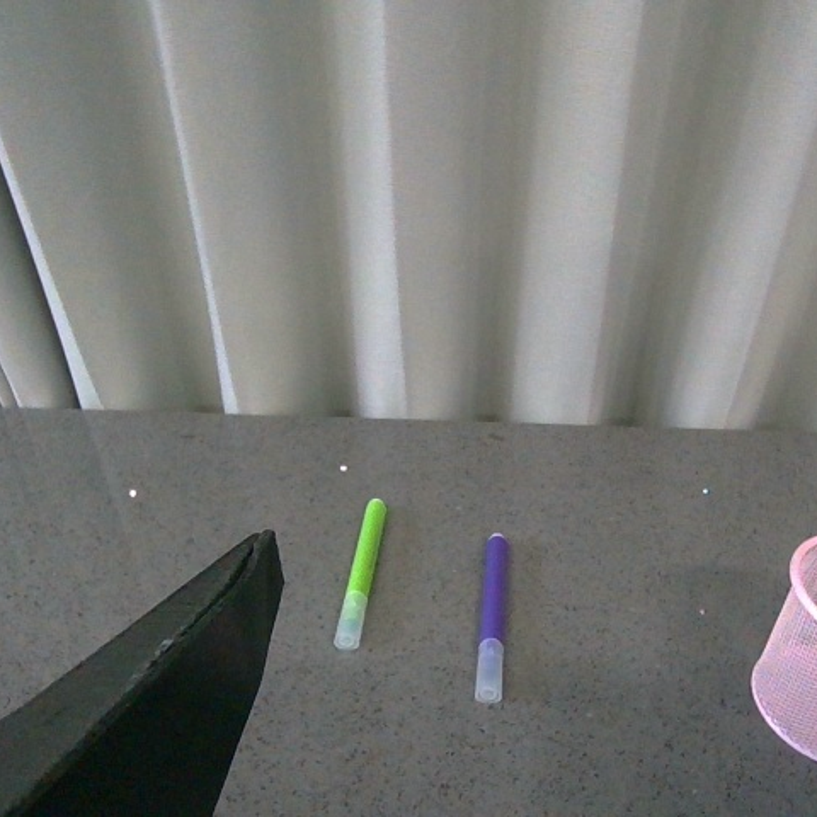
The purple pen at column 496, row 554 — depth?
around 0.490 meters
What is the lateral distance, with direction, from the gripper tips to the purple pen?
0.001 meters to the left
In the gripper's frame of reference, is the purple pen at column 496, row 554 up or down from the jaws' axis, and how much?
0.260 meters down
